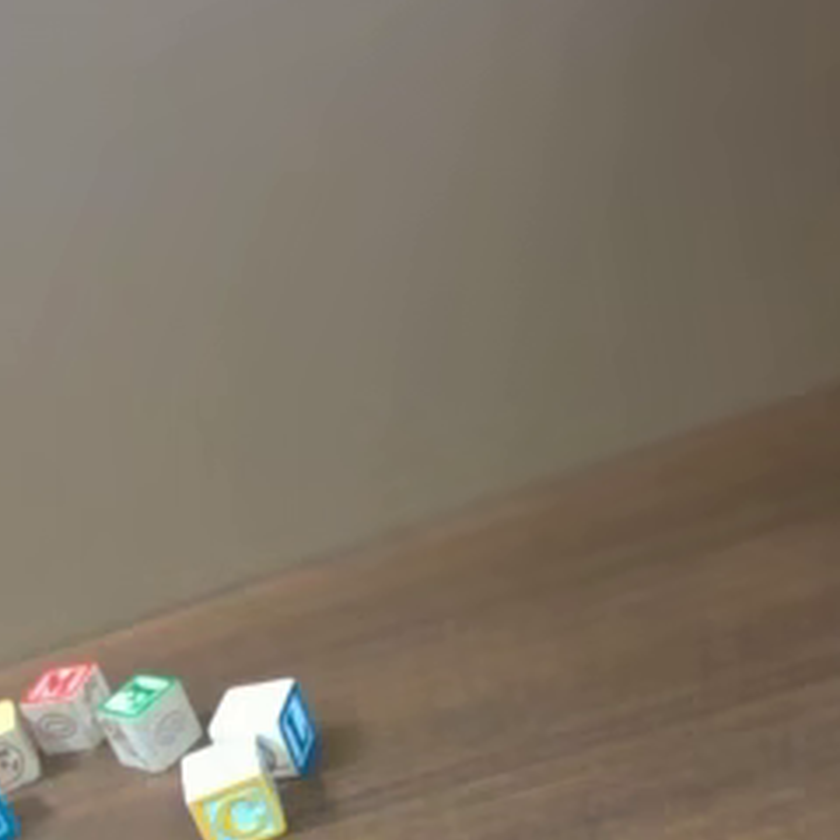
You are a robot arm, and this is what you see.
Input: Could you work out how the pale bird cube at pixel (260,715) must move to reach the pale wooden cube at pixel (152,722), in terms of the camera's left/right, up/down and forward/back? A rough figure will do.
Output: left by 0.05 m; down by 0.01 m; forward by 0.04 m
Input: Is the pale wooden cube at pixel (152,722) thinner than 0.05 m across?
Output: yes
